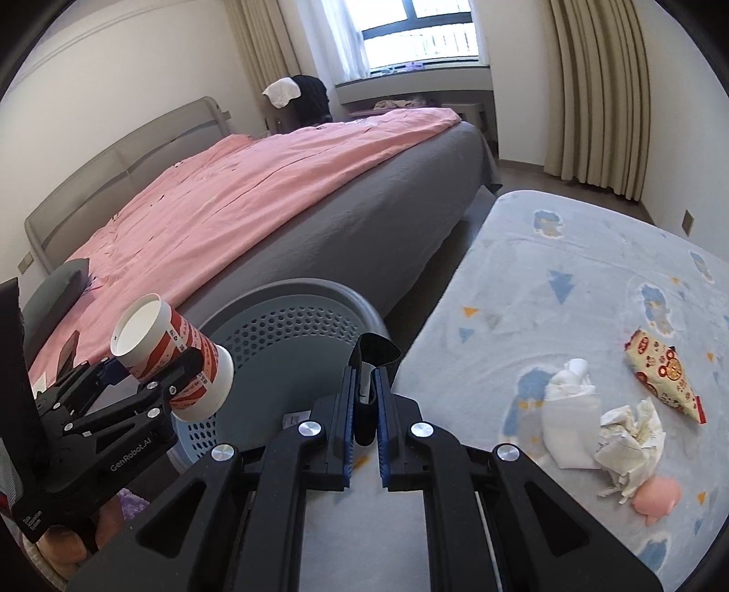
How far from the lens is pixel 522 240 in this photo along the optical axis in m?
0.330

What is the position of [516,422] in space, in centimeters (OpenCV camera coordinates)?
(11.6, 9.0, 17.9)

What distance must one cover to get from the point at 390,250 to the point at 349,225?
12.9cm

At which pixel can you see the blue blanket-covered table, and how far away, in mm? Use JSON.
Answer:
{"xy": [570, 273], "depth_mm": 268}

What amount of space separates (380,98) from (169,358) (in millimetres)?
2578

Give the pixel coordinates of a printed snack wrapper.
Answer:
(661, 369)

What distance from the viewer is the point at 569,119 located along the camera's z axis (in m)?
1.011

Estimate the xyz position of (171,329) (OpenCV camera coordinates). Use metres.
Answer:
(-0.120, 0.015, 0.143)

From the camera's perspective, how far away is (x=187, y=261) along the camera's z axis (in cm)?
36.7

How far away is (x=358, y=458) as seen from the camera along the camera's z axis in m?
0.187

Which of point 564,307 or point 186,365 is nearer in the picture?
point 186,365

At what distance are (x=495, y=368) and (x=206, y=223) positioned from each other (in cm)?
48.4

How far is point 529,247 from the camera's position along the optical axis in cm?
31.7

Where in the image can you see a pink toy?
(656, 497)

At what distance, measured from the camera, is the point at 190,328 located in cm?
16.4

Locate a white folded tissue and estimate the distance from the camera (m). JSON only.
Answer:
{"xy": [570, 410], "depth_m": 0.144}

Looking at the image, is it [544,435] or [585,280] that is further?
[585,280]

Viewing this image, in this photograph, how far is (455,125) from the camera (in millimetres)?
819

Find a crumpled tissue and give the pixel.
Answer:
[629, 433]

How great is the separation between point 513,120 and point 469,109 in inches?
13.52

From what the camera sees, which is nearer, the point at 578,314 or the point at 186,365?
the point at 186,365

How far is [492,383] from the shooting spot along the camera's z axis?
20.8 centimetres
